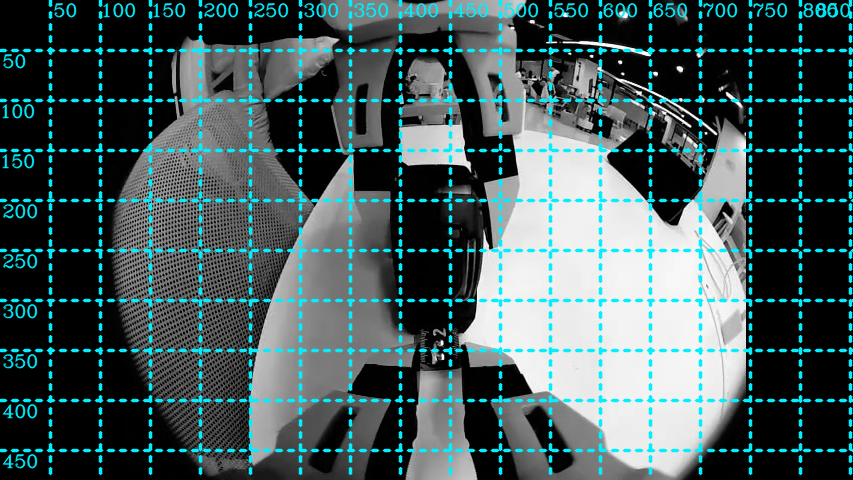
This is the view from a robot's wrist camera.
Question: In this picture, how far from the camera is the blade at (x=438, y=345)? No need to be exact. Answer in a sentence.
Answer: I'd say 12 cm.

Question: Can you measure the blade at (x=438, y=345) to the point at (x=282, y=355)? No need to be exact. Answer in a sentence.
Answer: It comes to 12 cm.

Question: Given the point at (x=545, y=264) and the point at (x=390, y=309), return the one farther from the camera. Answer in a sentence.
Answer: The point at (x=545, y=264) is further.

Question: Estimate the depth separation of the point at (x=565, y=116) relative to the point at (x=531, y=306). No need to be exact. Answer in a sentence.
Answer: Depth difference is 291 cm.

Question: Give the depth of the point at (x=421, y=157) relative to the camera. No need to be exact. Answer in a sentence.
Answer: I'd estimate 30 cm.

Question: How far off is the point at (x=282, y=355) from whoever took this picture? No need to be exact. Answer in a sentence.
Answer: The depth is 11 cm.

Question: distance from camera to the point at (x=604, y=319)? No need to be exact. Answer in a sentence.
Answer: It's 13 cm away.

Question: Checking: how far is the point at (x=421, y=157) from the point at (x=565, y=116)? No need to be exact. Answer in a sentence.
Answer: It's about 453 cm.

